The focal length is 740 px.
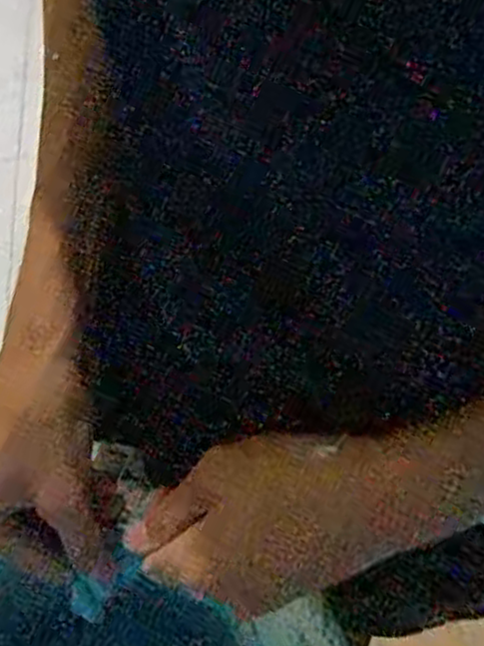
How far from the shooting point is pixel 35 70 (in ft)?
5.972

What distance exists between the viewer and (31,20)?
6.218 ft

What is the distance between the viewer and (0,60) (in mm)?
1801

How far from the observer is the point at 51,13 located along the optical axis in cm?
32.7
